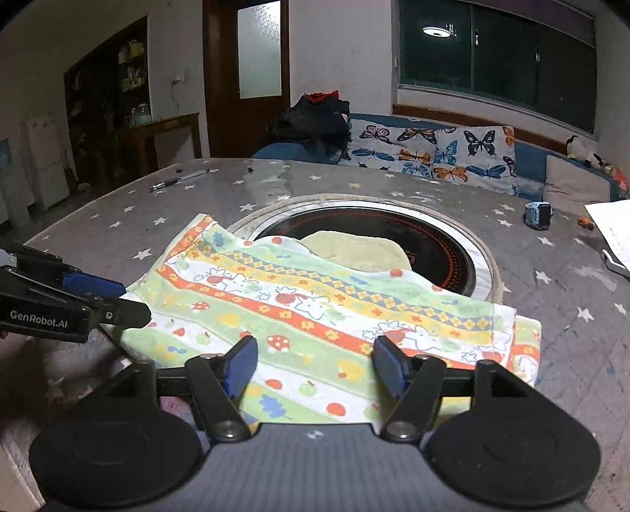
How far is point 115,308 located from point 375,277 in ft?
0.615

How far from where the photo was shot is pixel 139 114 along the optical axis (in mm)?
2206

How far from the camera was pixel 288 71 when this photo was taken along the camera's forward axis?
73.96 inches

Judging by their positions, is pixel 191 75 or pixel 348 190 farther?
pixel 191 75

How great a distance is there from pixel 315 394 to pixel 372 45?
2240 millimetres

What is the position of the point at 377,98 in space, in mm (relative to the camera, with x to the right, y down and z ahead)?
(448, -1255, 1810)

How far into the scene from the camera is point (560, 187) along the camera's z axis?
136.3cm

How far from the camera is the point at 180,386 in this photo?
81 millimetres

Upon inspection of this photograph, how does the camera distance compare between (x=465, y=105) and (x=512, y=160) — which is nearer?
(x=512, y=160)

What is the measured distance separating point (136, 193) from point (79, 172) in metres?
4.312

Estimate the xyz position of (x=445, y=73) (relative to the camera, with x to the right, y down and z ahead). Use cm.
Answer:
(117.8, -180.3, 199.8)

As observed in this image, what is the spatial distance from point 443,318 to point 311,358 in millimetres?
96

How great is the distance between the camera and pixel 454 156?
1.587 metres

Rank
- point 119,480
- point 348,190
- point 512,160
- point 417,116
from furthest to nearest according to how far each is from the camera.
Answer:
point 417,116
point 512,160
point 348,190
point 119,480

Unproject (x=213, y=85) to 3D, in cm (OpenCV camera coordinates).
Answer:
(-92.5, -169.8, 214.4)

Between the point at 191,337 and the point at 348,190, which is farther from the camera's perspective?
the point at 348,190

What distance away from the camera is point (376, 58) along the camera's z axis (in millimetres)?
1633

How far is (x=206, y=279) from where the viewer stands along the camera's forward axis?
222 millimetres

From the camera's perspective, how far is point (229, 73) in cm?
219.4

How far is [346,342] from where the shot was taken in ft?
0.559

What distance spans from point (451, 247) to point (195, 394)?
31.1 centimetres

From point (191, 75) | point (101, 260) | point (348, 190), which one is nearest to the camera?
point (101, 260)

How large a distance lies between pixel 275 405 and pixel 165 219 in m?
0.343
